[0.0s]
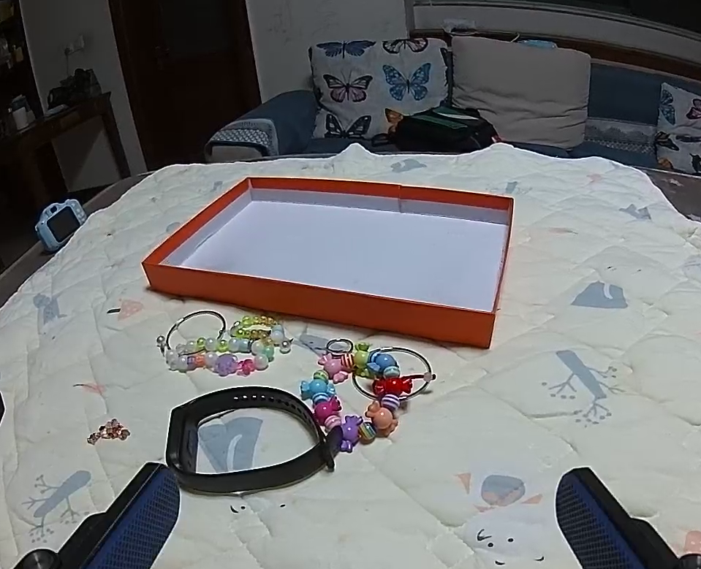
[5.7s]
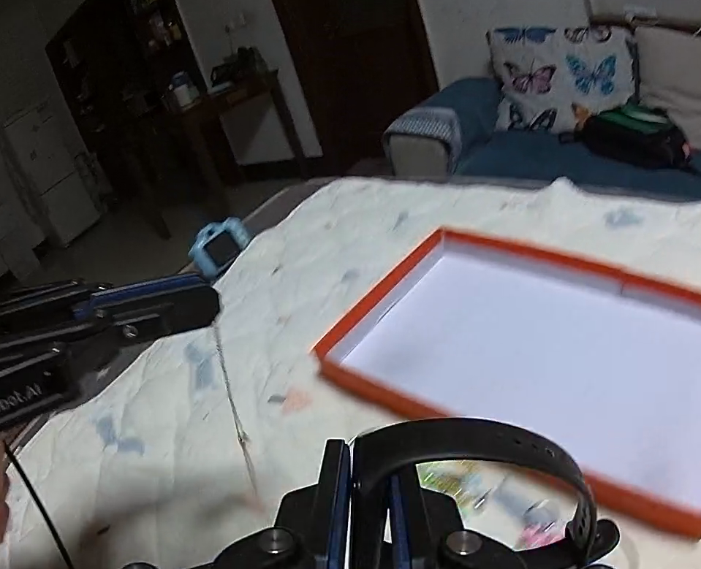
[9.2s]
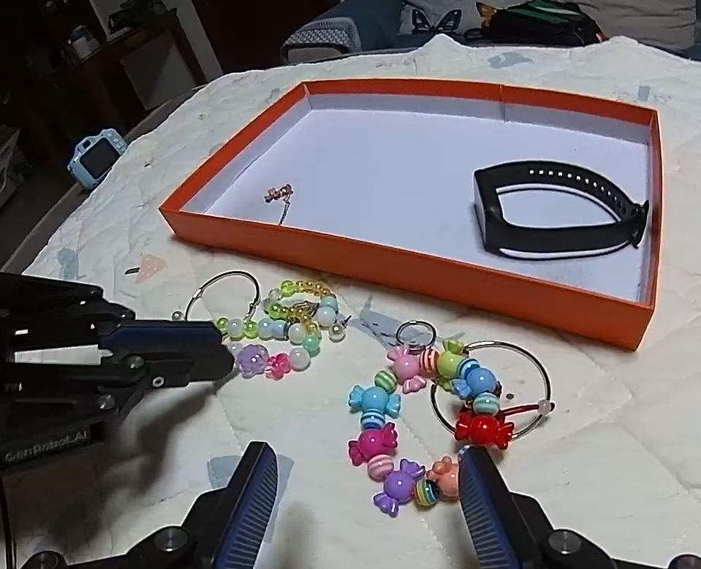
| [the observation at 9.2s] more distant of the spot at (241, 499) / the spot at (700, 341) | The spot at (700, 341) |
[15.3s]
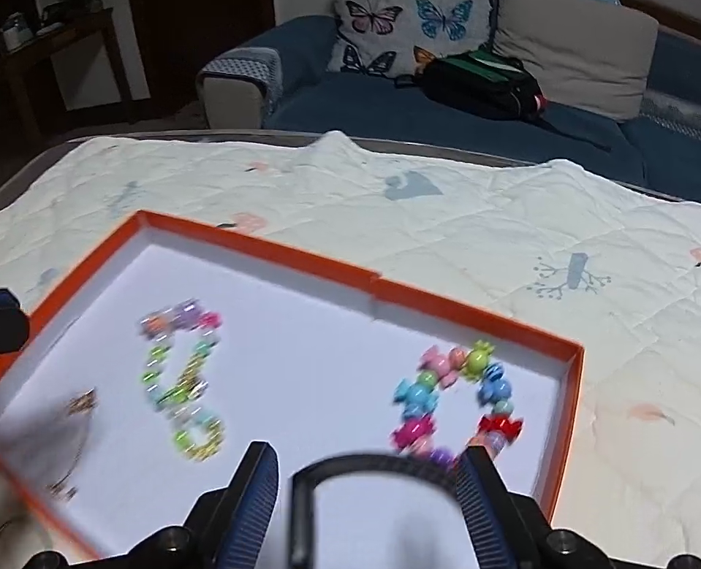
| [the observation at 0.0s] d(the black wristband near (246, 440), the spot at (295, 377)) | 56 millimetres |
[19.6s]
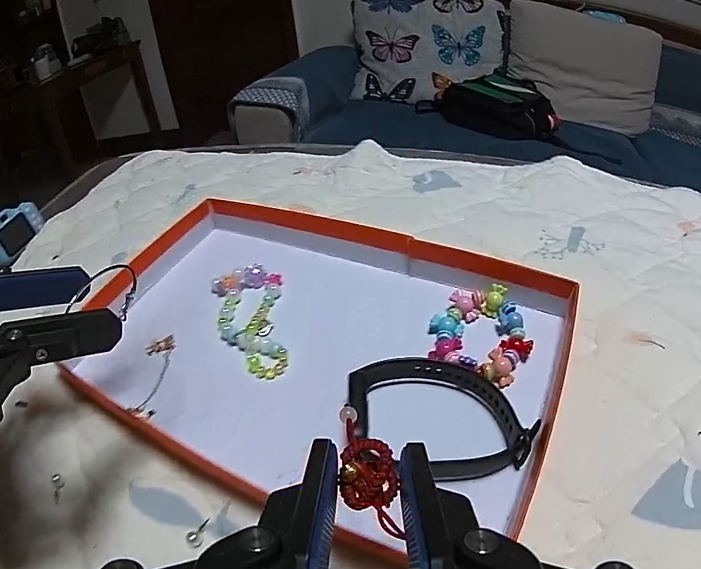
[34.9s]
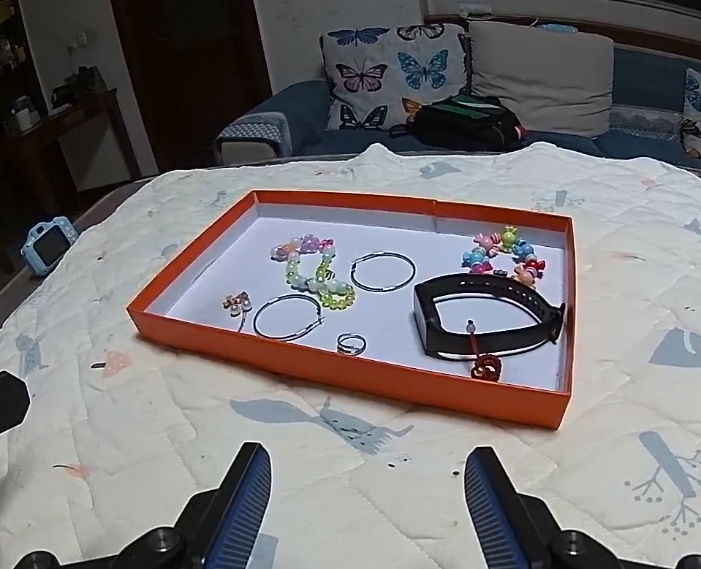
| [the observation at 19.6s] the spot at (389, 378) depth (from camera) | 233 millimetres |
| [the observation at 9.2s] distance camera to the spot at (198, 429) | 195 millimetres |
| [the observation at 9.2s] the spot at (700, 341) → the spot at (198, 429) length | 234 millimetres |
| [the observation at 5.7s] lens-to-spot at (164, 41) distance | 2910 millimetres |
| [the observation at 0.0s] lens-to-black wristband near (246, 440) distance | 239 millimetres |
